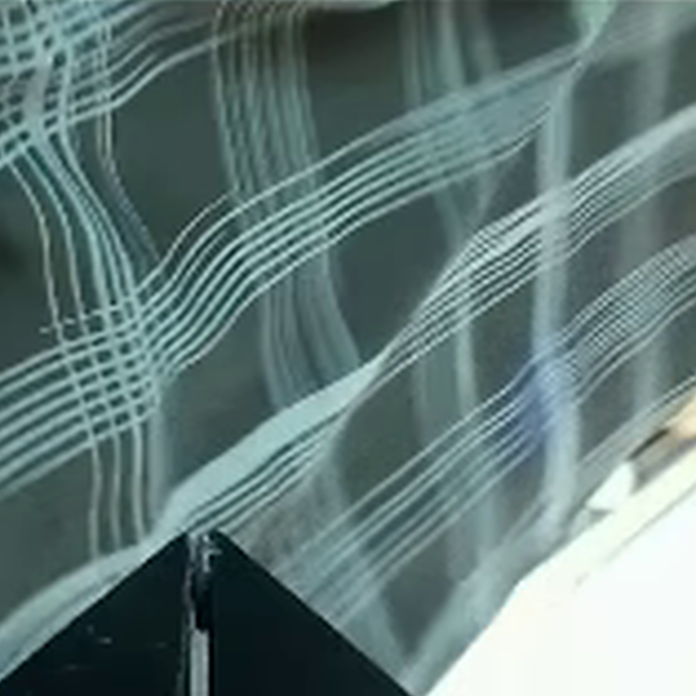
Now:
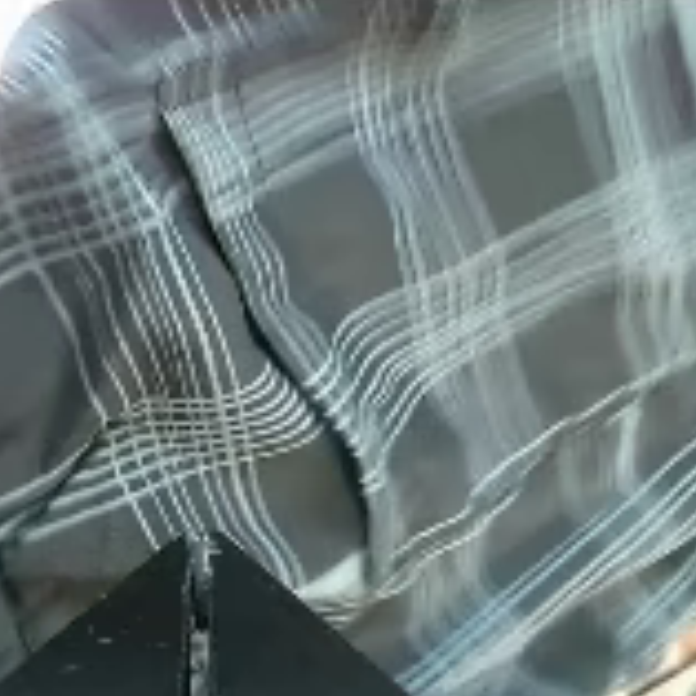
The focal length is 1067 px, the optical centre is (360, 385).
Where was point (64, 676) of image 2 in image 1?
on the gripper
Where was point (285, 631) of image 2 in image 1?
on the gripper
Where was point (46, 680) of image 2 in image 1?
on the gripper
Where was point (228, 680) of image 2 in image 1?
on the gripper
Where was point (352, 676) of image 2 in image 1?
on the gripper
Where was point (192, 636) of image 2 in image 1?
on the gripper
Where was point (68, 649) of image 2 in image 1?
on the gripper
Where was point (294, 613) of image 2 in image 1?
on the gripper
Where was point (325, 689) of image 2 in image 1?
on the gripper
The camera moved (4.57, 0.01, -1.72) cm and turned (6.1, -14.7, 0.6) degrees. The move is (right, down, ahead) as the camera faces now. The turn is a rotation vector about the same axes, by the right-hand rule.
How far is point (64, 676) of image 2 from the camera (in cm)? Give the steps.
Same point in image 1: it moves with the camera, so can't triangulate
Estimated depth ≈ 11.0 cm
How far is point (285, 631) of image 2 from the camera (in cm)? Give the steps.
Same point in image 1: it moves with the camera, so can't triangulate
Estimated depth ≈ 12.3 cm
